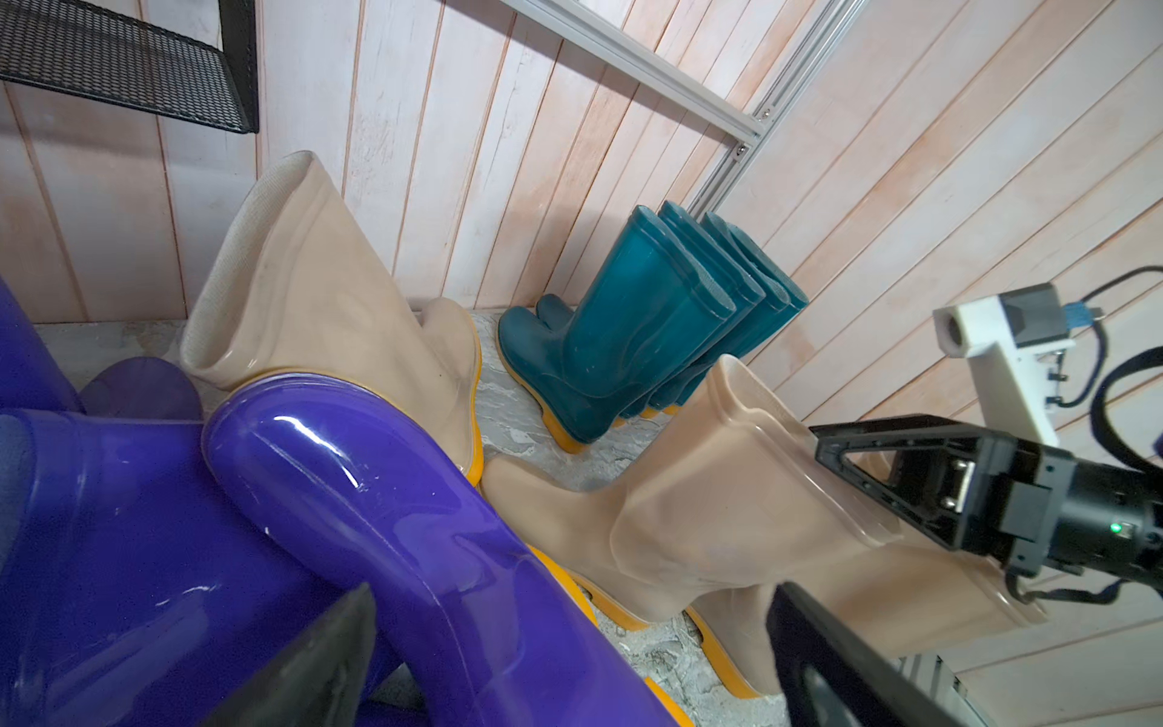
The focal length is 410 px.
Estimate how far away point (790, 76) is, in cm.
65.0
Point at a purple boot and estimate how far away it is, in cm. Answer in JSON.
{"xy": [329, 468], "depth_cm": 19.5}
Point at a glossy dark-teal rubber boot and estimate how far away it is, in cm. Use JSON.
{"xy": [652, 309], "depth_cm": 44.0}
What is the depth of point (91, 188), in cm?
33.2
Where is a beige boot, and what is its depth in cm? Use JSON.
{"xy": [300, 304], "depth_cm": 21.6}
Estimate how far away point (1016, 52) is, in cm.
50.4
